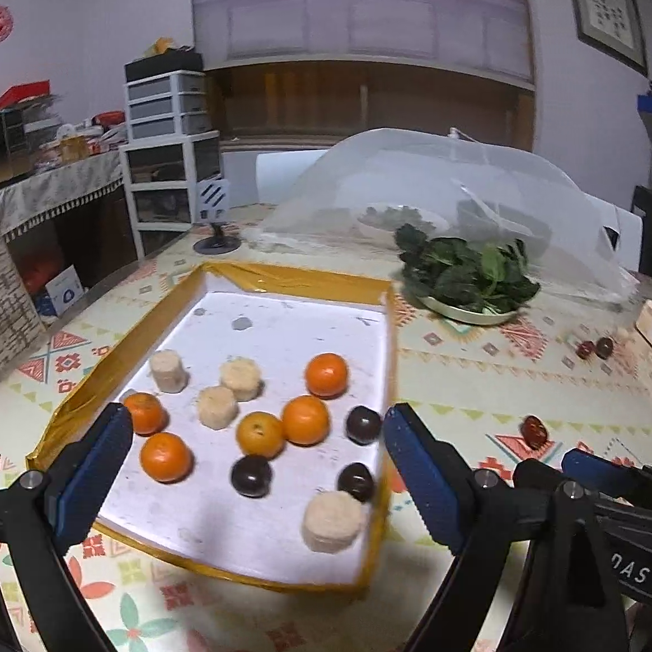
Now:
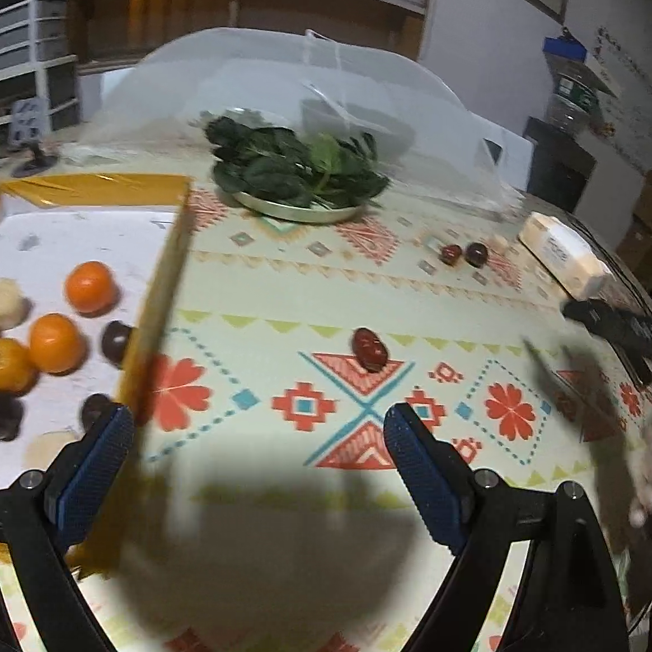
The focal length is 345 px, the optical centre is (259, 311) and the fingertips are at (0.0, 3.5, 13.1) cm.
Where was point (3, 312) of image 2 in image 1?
[244, 387]
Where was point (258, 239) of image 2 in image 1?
[445, 340]
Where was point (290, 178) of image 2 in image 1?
[468, 286]
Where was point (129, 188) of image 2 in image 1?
[335, 286]
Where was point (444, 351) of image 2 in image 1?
[581, 432]
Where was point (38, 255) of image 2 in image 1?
[254, 336]
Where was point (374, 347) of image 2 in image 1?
[539, 430]
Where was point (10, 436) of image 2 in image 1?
[263, 494]
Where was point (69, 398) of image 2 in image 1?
[316, 466]
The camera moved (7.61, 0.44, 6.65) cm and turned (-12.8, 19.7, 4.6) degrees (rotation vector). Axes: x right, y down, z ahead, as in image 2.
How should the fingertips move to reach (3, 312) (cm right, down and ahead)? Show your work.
In image 1: (244, 387)
Lens distortion: too large to triangulate
Depth: about 19.0 cm
Right of the camera: about -17.7 cm
Down from the camera: about 0.0 cm
Offset = (right, down, depth) - fingertips = (-17.7, 0.0, 19.0) - (0.0, 3.5, 13.1) = (-17.7, -3.5, 5.9) cm
Would the fingertips close on that exact spot? no
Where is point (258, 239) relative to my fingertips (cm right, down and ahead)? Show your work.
In image 1: (445, 340)
Lens distortion: too large to triangulate
Depth: about 31.0 cm
Right of the camera = (x - centre x) * depth / focal length = (258 - 259) * 31.0 / 345 = -0.1 cm
Down from the camera = (y - centre y) * depth / focal length = (239 - 311) * 31.0 / 345 = -6.5 cm
Offset = (right, down, depth) - fingertips = (-0.1, -6.5, 31.0) - (0.0, 3.5, 13.1) = (-0.1, -10.0, 17.9) cm
Would the fingertips close on that exact spot? no
